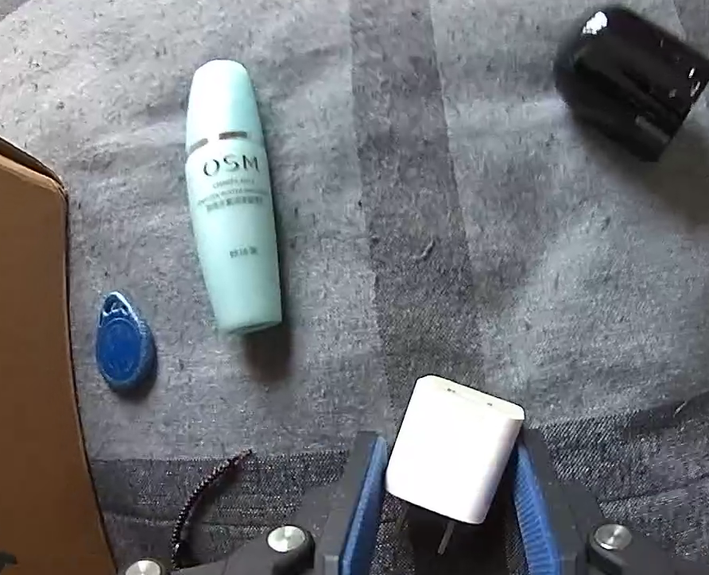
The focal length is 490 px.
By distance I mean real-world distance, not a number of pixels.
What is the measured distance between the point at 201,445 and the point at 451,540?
0.08 metres

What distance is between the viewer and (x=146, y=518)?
14.9 centimetres

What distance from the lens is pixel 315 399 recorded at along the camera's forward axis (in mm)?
138

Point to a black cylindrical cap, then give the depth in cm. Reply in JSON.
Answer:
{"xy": [634, 81], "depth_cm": 10.3}

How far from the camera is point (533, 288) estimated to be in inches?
4.96

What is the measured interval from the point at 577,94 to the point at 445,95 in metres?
0.04

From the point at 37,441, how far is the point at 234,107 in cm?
12.5

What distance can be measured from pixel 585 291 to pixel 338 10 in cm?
12.5

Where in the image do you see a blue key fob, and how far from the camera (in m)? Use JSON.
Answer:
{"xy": [121, 341], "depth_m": 0.155}

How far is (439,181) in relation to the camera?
0.14 meters

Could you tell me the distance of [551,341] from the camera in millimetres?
123

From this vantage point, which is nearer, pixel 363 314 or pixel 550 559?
pixel 550 559

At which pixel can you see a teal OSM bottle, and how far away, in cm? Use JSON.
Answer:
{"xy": [234, 197], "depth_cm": 13.4}

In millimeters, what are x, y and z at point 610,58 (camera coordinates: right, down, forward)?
(64, -62, 106)

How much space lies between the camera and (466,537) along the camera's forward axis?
123 mm

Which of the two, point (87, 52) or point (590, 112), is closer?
point (590, 112)

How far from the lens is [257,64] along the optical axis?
6.19 inches

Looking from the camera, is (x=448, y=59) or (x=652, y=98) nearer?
(x=652, y=98)

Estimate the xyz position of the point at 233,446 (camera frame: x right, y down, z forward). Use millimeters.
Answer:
(-39, 48, 143)

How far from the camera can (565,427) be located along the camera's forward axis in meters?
0.12
